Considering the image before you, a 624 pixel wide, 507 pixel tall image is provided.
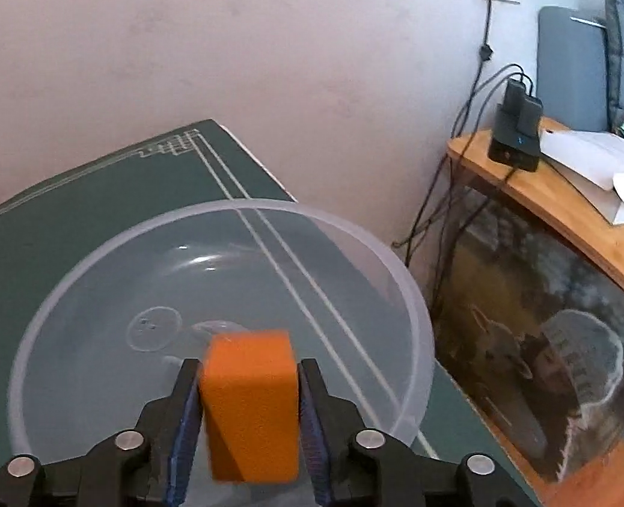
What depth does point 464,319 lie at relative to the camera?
783mm

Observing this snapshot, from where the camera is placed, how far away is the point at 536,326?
59.4cm

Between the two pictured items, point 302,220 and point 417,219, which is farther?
point 417,219

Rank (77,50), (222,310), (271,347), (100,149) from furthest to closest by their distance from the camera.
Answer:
1. (100,149)
2. (77,50)
3. (222,310)
4. (271,347)

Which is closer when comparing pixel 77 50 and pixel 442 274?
pixel 77 50

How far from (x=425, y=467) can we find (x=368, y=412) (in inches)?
3.76

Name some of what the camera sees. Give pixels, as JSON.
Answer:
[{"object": "clear basin", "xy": [395, 282]}]

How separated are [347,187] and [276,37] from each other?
0.297m

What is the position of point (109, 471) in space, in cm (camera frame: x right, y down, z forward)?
(-4.0, 4.5, 5.8)

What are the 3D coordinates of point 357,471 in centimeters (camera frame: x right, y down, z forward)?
(1.2, 4.7, 7.1)

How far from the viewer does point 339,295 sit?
0.732ft

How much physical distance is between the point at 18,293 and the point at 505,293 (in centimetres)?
75.1

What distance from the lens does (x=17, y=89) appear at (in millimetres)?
355

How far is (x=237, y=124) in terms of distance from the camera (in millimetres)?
530

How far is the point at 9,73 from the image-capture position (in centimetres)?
33.7

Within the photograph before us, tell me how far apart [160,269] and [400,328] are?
6.46 inches

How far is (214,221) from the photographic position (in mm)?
253

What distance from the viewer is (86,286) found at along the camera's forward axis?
0.687ft
